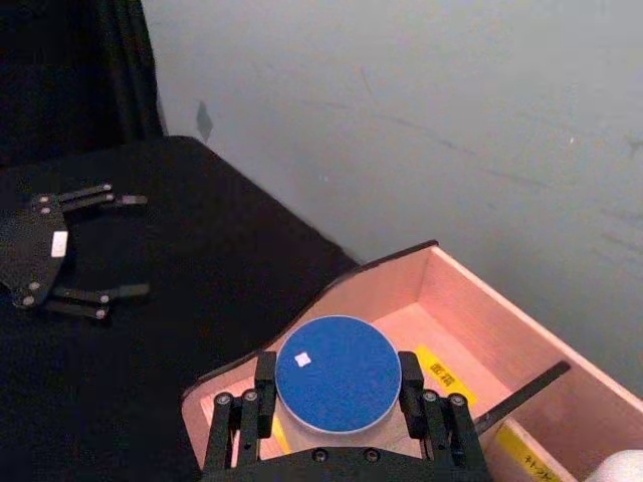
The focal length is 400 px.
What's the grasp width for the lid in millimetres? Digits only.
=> 46
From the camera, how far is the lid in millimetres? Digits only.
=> 145
